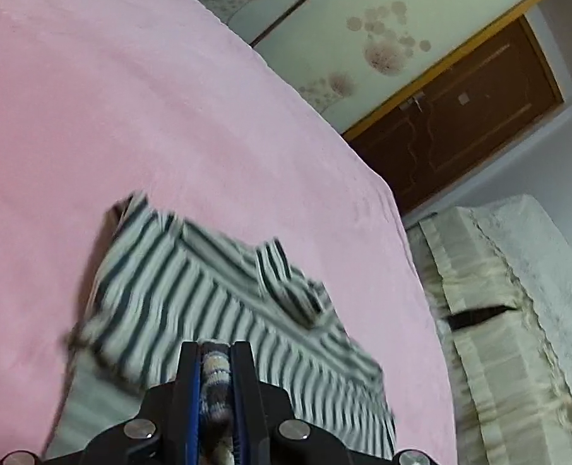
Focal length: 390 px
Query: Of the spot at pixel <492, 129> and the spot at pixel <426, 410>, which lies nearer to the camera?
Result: spot at pixel <426, 410>
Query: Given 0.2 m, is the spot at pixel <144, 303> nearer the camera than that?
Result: No
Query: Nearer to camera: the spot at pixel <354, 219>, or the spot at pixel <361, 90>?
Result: spot at pixel <354, 219>
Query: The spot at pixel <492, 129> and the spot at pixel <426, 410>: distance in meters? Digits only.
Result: 2.85
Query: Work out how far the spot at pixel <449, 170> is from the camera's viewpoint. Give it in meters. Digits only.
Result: 3.07
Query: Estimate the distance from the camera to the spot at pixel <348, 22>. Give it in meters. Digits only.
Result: 1.84
